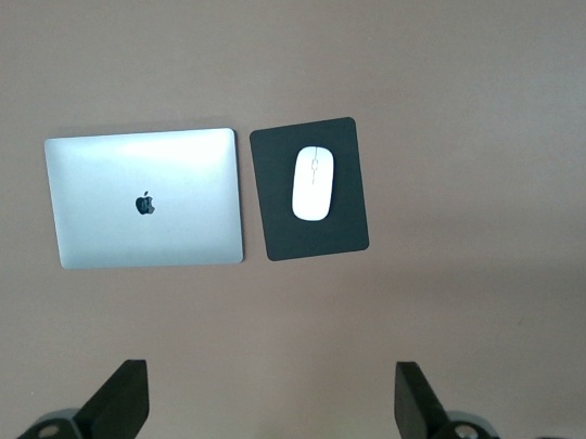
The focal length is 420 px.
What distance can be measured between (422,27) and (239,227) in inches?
15.99

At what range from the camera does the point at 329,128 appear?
0.644 m

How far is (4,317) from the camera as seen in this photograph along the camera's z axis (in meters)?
0.716

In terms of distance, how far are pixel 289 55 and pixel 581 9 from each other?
42.7 centimetres

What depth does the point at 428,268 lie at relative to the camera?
0.668m

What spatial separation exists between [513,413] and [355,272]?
0.365m

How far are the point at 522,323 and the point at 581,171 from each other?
0.836ft

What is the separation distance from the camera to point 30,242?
0.694 metres

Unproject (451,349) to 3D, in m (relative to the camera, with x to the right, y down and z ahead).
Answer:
(0.262, 0.215, 0.685)

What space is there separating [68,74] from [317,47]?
38.5cm

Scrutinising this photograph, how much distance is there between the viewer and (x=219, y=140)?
25.42 inches

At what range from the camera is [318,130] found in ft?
2.118

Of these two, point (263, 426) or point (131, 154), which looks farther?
point (263, 426)

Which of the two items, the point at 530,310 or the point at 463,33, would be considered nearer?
the point at 463,33

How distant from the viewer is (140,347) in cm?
71.1

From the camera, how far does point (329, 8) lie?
62.0 centimetres

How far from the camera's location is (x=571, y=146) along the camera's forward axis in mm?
630

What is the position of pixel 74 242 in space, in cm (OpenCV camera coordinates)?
(-35.8, 3.7, 68.7)

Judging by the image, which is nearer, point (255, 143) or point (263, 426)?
point (255, 143)

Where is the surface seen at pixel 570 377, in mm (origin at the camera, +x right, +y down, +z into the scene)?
(459, 262, 682)

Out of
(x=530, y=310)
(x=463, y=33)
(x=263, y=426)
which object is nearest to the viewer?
(x=463, y=33)

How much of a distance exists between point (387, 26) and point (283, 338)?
1.685ft

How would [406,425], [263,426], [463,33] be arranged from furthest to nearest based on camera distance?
[263,426] → [463,33] → [406,425]
